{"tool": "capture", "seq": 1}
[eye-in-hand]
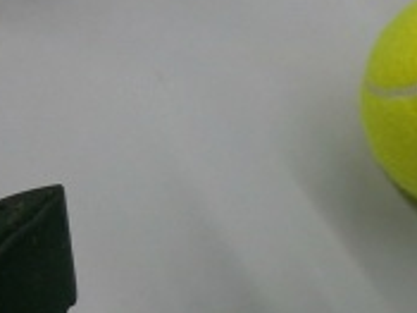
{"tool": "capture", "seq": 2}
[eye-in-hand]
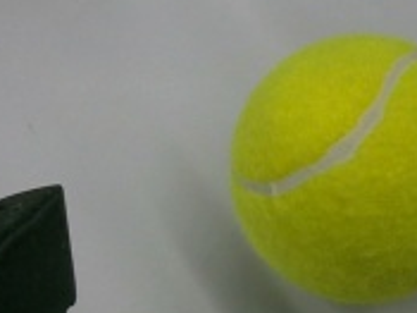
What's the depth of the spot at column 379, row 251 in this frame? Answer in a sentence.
Its depth is about 10.1 cm.
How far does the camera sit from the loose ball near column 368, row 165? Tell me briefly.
About 9.8 cm.
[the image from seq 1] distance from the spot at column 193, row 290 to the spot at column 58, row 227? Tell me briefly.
Looks like 9.2 cm.
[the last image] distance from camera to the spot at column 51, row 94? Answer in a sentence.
The depth is 19.3 cm.
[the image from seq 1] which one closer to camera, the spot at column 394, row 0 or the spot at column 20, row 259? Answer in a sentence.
The spot at column 20, row 259 is in front.
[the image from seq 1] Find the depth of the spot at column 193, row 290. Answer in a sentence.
The depth is 16.4 cm.
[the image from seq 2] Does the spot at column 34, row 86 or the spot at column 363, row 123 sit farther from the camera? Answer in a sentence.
The spot at column 34, row 86 is further.
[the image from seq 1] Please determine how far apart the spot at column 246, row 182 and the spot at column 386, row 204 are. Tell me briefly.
4.9 cm or so.
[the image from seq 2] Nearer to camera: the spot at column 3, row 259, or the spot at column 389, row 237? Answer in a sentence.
It's the spot at column 3, row 259.
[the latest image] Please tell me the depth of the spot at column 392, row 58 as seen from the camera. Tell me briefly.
Close to 10.8 cm.
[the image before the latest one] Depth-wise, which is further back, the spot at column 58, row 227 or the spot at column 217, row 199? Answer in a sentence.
The spot at column 217, row 199 is deeper.
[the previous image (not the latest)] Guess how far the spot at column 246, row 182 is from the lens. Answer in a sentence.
The camera is 18.0 cm from the spot at column 246, row 182.
